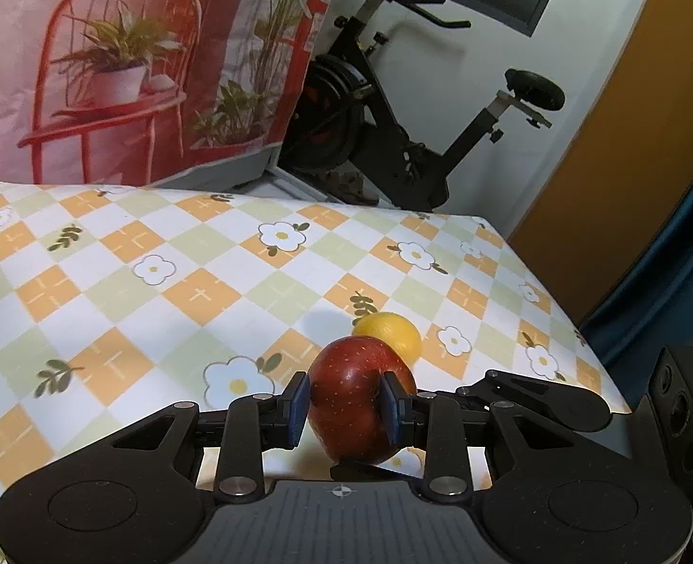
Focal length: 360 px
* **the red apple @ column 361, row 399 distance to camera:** 14.9 centimetres
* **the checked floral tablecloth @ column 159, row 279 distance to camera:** 29.8 centimetres
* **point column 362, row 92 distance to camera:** 111.7 centimetres
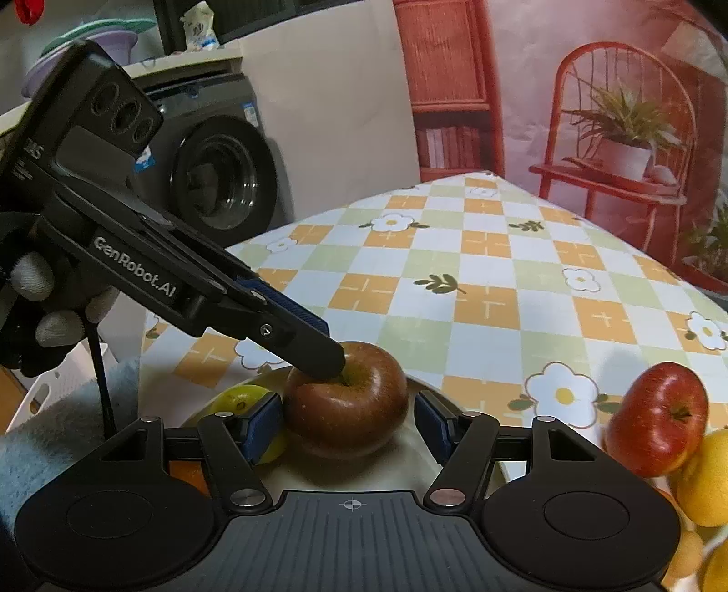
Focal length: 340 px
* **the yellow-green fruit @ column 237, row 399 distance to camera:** 16.8 centimetres
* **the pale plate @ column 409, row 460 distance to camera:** 16.8 centimetres
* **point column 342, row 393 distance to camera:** 13.7 centimetres
